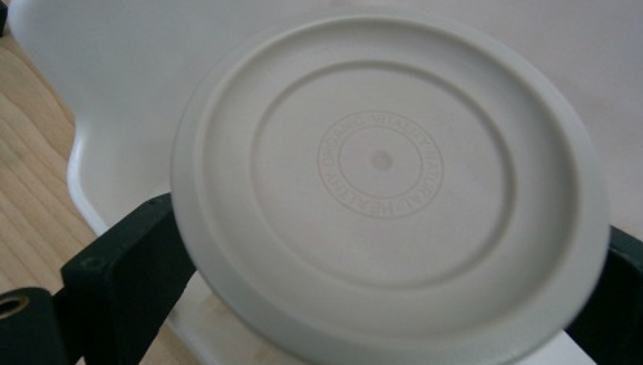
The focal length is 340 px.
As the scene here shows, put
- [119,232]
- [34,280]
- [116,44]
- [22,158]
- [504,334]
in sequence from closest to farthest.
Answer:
[504,334] → [119,232] → [116,44] → [34,280] → [22,158]

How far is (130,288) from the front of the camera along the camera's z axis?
6.8 centimetres

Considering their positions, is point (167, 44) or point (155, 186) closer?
point (167, 44)

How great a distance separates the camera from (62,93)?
94mm

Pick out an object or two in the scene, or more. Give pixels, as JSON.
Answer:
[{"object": "round off-white plastic lid", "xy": [390, 184]}]

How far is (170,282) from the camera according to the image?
0.269ft

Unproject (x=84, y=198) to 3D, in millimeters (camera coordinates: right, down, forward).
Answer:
(-70, 5, 98)

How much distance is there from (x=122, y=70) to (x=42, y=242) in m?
0.092

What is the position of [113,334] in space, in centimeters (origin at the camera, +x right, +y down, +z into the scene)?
(-4.0, 2.9, 6.4)

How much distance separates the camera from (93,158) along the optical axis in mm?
107

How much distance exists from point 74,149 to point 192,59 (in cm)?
5.1

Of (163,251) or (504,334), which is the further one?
(163,251)

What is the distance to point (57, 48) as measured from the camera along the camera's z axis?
8.8 centimetres

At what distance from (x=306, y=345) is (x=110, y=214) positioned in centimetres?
8.6

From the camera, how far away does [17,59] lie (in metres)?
0.193

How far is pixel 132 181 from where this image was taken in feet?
0.424

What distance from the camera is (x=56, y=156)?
16.3cm

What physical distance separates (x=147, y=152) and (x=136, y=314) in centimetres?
7.8
